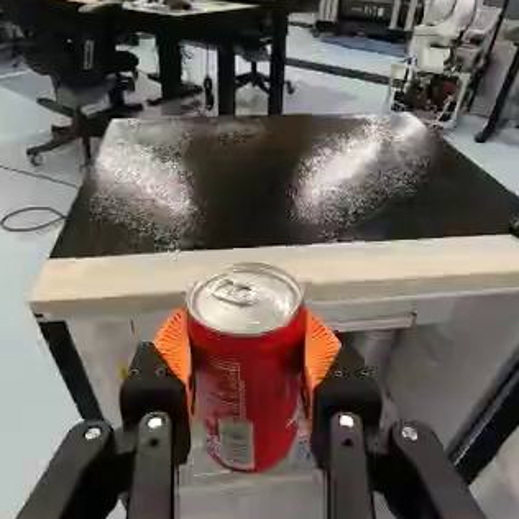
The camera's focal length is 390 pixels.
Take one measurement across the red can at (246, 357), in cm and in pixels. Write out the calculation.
Real size ≈ 10.8 cm
Opposite edges: (246, 265), (246, 470)
Size in the image = 470 - 265 = 205 px
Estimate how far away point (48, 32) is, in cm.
176.3
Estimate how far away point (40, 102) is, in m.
2.99
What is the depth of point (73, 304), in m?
0.30
